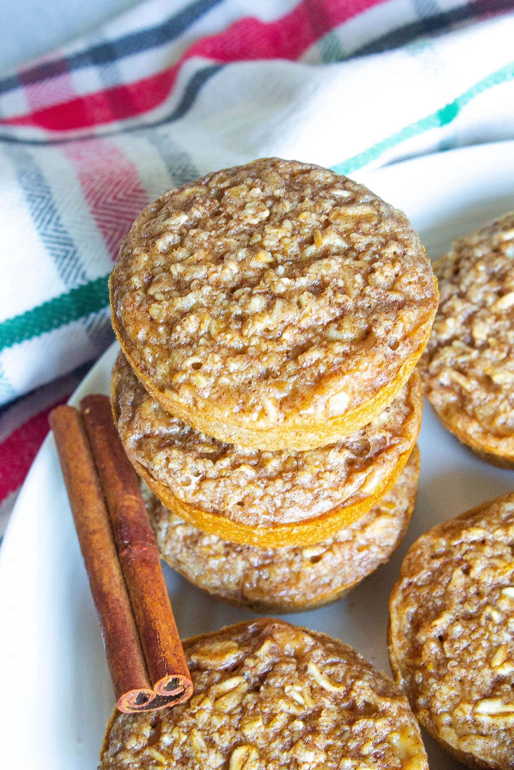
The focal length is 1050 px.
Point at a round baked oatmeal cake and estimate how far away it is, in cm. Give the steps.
Pixel: (273, 303)
Edges: (112, 294), (433, 315)
Apparent span = √((433 − 112)² + (315 − 294)²) = 322 px
True span ≈ 6.8 cm
Distance from the camera = focal length × true span ÷ apparent span = 1050 × 6.8 ÷ 322 = 22.2 cm
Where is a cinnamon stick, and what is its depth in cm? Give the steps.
Pixel: (138, 553)
Edges: (94, 396), (177, 699)
Apparent span = √((177 − 94)² + (699 − 396)²) = 314 px
True span ≈ 7.5 cm
Distance from the camera = focal length × true span ÷ apparent span = 1050 × 7.5 ÷ 314 = 25.1 cm
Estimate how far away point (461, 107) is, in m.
0.325
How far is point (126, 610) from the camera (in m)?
0.242
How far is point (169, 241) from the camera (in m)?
0.232
